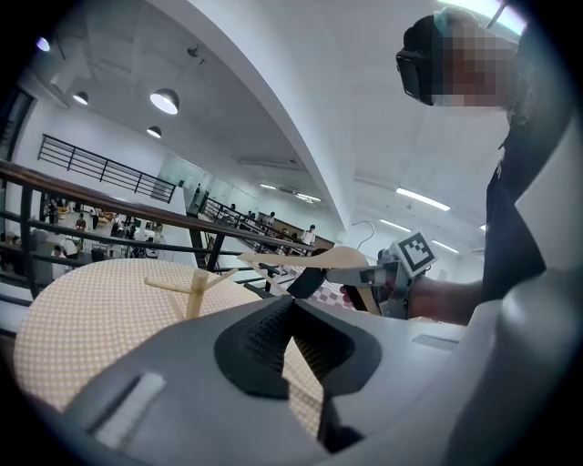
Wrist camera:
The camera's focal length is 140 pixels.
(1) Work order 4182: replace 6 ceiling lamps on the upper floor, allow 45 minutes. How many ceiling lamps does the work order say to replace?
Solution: The work order says to replace 6 ceiling lamps.
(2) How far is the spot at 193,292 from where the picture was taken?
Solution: 0.17 m
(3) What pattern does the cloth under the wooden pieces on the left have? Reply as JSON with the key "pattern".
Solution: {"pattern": "checked"}
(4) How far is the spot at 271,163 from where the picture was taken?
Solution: 5.51 m
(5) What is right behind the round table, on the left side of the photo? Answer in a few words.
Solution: A railing with dark bars
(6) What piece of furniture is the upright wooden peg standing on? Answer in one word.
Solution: Table
